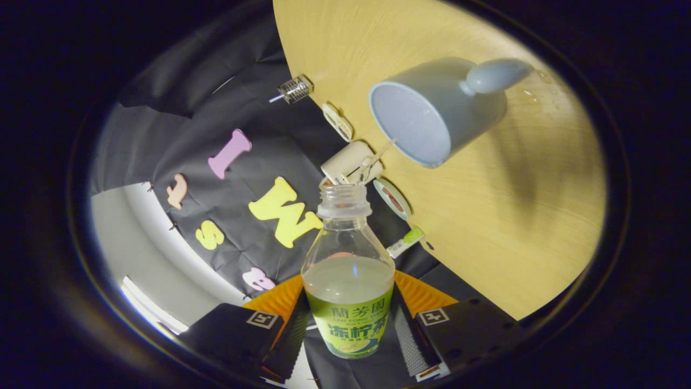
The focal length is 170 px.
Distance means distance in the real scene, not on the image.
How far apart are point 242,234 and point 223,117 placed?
725 millimetres

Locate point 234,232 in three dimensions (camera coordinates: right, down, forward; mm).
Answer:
(-639, 215, 781)

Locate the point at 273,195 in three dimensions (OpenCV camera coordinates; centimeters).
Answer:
(-36.3, -1.4, 76.6)

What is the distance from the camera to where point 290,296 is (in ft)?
0.289

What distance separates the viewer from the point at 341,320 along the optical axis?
82mm

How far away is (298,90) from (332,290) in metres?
0.584

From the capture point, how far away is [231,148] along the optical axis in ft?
2.239

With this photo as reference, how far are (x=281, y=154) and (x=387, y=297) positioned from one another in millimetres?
762

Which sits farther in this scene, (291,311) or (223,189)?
(223,189)

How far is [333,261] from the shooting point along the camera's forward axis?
0.090 m

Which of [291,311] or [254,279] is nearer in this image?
[291,311]

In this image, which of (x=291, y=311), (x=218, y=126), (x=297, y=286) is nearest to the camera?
(x=291, y=311)

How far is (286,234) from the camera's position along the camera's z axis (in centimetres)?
83.2

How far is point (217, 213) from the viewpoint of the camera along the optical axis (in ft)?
2.486

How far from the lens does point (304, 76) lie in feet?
1.332

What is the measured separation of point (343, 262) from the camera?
89 mm

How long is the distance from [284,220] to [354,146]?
22.21 inches

